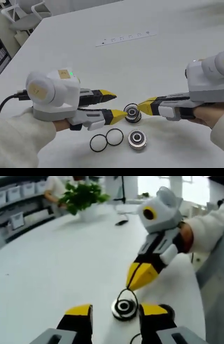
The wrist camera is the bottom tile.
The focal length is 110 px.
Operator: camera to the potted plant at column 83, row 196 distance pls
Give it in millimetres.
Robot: Approx. 596 mm.
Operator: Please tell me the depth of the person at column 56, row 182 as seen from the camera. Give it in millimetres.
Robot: Approx. 1065 mm.
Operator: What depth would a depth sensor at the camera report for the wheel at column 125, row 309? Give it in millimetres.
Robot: Approx. 162 mm.
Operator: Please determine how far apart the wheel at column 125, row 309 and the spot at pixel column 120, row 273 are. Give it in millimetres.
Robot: Approx. 111 mm.
